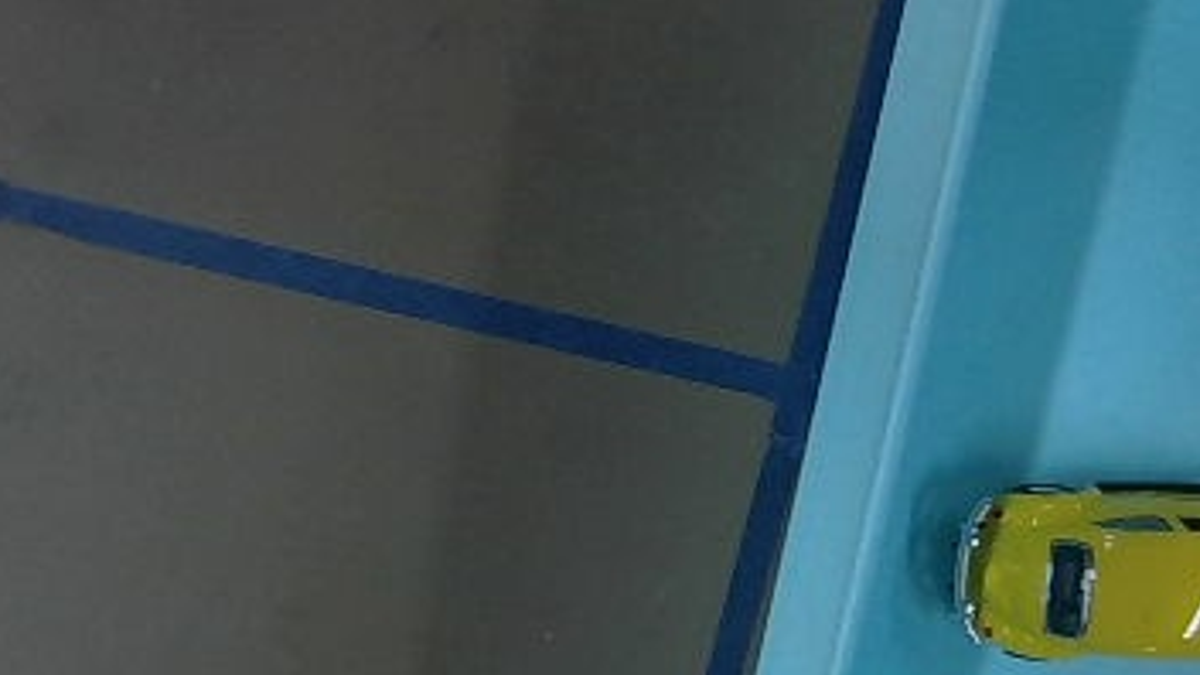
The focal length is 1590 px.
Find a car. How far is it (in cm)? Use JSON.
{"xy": [1119, 567], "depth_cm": 40.9}
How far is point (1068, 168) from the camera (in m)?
0.419
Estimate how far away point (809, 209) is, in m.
0.422
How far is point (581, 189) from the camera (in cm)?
41.8
